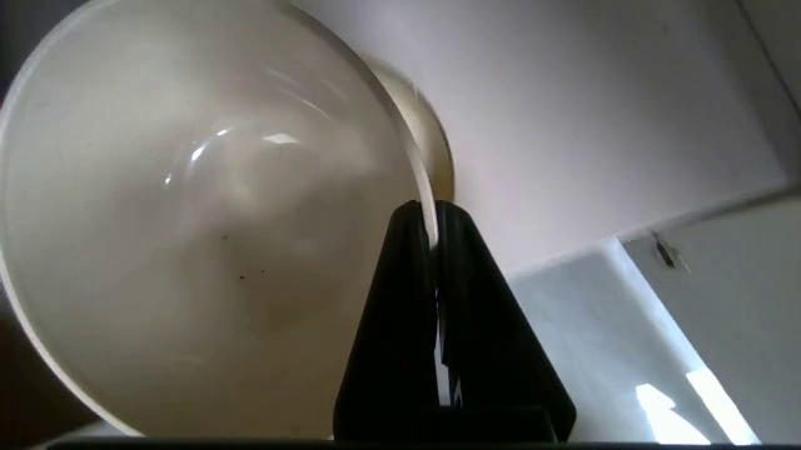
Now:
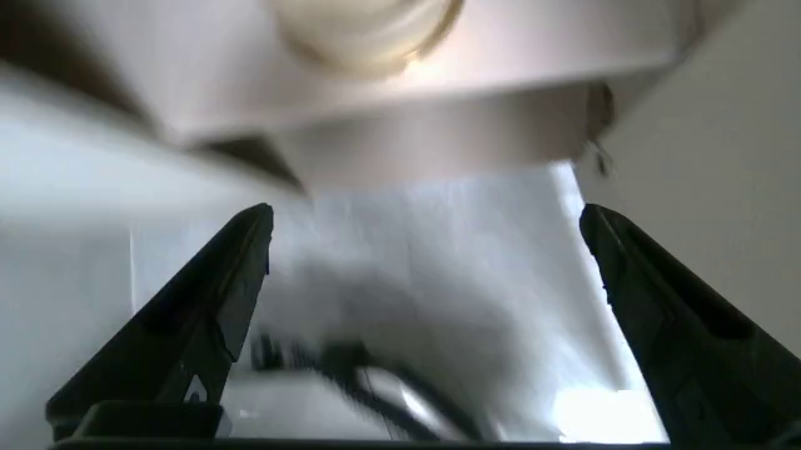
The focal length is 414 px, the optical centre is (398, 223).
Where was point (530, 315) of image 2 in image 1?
[616, 411]
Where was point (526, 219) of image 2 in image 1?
[578, 297]
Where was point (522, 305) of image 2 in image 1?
[604, 401]
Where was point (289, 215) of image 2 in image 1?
hidden
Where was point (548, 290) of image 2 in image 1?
[630, 376]
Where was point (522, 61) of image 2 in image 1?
[554, 238]
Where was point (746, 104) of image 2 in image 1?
out of view
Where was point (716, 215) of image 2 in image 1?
out of view
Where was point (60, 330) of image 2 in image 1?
out of view
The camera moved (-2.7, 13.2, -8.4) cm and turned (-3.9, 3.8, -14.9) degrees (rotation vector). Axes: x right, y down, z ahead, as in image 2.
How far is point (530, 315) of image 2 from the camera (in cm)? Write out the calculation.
Same point in image 1: (616, 411)
Lens distortion: small
Without the rotation = (616, 411) rotated by (3.9, -3.8, 14.9) degrees = (528, 417)
Disparity in y = 417 - 315 = 102 px
Pixels from centre = 417 - 223 = 194 px
Depth = (focal length * move down - pixels from centre * move ahead) / disparity = (414 * 13.2 - 194 * (-8.4)) / 102 = (5464.8 - (-1629.6)) / 102 = 7094.4 / 102 = 69.6 cm
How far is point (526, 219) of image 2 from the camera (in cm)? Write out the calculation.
Same point in image 1: (578, 297)
Lens distortion: small
Without the rotation = (578, 297) rotated by (3.9, -3.8, 14.9) degrees = (524, 306)
Disparity in y = 306 - 219 = 87 px
Pixels from centre = 306 - 223 = 83 px
Depth = (focal length * move down - pixels from centre * move ahead) / disparity = (414 * 13.2 - 83 * (-8.4)) / 87 = (5464.8 - (-697.2)) / 87 = 6162 / 87 = 70.8 cm
